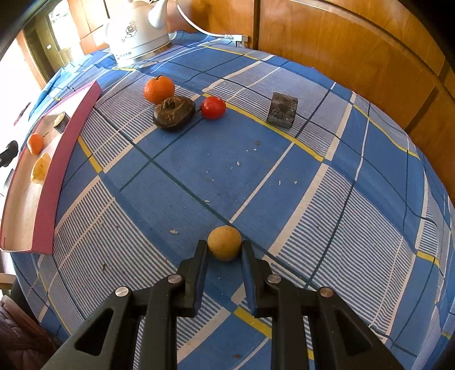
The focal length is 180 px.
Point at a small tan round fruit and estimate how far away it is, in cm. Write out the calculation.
Position in the image: (225, 239)
Edges: (217, 259), (230, 226)
Span in the image = √((230 − 217)² + (259 − 226)²) = 35 px
Actual span ≈ 2.3 cm
Distance = focal length × actual span / span in the image = 180 × 2.3 / 35 = 11.8 cm
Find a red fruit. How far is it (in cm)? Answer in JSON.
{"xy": [213, 106], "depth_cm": 16.3}
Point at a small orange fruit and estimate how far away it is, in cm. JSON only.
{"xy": [158, 89], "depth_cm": 16.7}
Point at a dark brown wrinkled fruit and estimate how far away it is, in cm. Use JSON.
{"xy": [176, 111], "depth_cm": 15.4}
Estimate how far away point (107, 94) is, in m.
0.214
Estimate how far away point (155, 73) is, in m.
0.228
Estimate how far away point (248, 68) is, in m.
0.228
